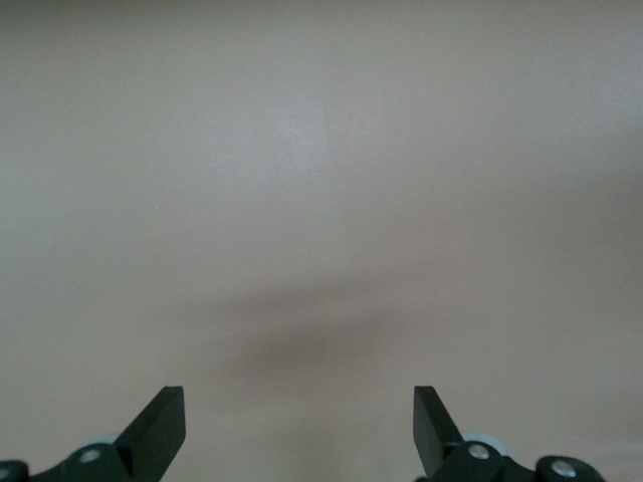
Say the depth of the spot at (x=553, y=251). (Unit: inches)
About 24 inches.
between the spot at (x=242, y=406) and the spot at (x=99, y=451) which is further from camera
The spot at (x=242, y=406).
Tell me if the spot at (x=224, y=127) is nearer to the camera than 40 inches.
Yes.
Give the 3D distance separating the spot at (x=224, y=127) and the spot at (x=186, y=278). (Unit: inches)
About 9 inches.
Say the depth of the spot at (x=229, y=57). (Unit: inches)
About 22 inches.
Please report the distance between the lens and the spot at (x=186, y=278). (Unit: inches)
About 24 inches.
